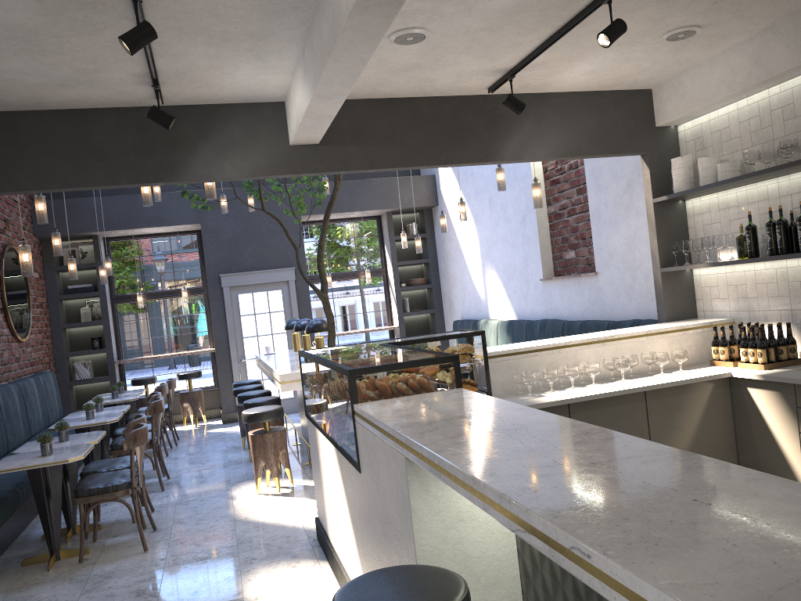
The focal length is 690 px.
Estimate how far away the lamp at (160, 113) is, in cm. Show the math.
Edge pixels: (150, 108), (174, 122)
Physical span ≈ 16.4 cm
Apparent span = √((174 − 150)² + (122 − 108)²) = 28 px
Distance from the camera = focal length × physical span ÷ apparent span = 690 × 16.4 ÷ 28 = 404.1 cm
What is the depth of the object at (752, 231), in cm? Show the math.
Edge pixels: (749, 211), (754, 257)
Physical span ≈ 32.0 cm
Apparent span = √((754 − 749)² + (257 − 211)²) = 46 px
Distance from the camera = focal length × physical span ÷ apparent span = 690 × 32.0 ÷ 46 = 480.0 cm
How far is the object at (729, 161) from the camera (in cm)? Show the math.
Edge pixels: (717, 163), (741, 163)
Physical span ≈ 17.0 cm
Apparent span = 741 − 717 = 24 px
Distance from the camera = focal length × physical span ÷ apparent span = 690 × 17.0 ÷ 24 = 488.8 cm
